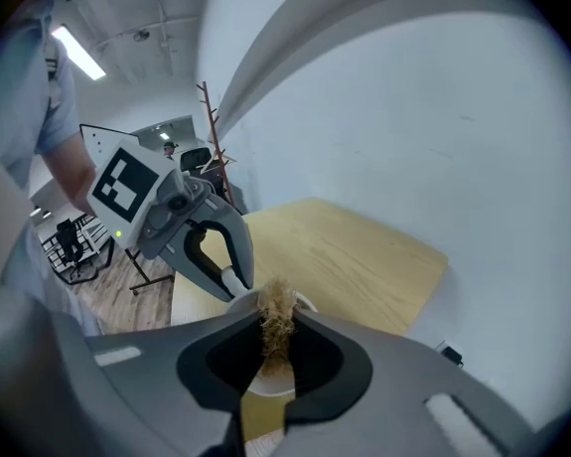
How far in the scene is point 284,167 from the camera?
2.771 feet

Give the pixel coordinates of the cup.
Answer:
[268,384]

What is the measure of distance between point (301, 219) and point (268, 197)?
75.5 centimetres

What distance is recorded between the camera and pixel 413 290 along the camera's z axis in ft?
0.736

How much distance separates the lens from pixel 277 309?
0.089 meters

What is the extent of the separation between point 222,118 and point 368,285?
6.451 feet

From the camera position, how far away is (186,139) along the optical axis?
2887 millimetres

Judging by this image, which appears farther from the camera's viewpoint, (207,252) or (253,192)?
(253,192)

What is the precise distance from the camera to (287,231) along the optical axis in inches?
17.73

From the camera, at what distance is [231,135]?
1.512 meters

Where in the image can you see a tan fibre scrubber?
[277,315]

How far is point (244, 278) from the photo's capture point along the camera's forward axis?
151mm

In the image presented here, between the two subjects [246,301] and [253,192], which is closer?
[246,301]

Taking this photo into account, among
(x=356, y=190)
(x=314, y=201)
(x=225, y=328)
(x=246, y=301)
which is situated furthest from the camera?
(x=314, y=201)

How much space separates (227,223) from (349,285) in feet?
0.791

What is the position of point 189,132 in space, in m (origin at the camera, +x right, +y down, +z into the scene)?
(-2.267, -2.315, 2.840)

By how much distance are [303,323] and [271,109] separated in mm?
977

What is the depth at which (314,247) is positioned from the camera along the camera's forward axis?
1.217ft

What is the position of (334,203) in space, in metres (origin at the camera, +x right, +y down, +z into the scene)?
(0.204, -0.107, 0.608)
